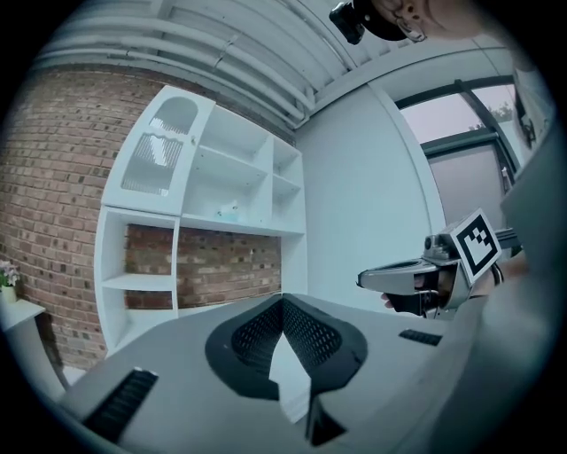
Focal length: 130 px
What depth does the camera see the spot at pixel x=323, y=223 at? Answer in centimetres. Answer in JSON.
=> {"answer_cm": 107.5}
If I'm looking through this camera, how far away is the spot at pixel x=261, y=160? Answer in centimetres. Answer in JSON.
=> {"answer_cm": 80.9}
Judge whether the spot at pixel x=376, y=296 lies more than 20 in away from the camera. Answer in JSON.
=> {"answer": true}
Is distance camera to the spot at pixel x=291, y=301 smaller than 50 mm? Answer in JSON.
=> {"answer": false}
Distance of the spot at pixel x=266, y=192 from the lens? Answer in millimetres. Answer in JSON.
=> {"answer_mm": 715}
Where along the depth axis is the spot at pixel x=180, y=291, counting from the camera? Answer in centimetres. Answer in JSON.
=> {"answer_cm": 57.6}
